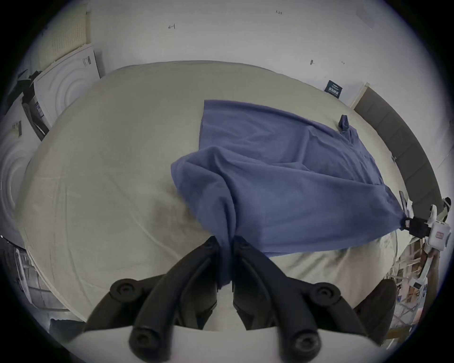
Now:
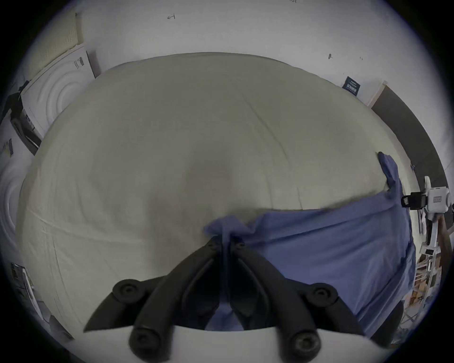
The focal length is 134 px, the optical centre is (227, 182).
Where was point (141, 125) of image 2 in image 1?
[151, 111]
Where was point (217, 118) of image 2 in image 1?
[204, 108]
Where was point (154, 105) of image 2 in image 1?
[160, 100]
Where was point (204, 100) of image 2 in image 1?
[197, 97]
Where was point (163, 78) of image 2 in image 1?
[165, 81]
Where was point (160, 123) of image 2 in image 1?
[165, 110]
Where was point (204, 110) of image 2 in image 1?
[196, 103]
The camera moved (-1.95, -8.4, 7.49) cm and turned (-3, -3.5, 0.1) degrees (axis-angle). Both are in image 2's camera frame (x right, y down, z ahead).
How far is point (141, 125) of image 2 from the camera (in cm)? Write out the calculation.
Match in image 1: (151, 111)
Lens distortion: too large to triangulate
Depth by eye ~ 17.7 cm
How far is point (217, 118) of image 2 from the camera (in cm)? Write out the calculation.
Match in image 1: (204, 108)
Lens distortion: too large to triangulate
Depth by eye ~ 19.2 cm
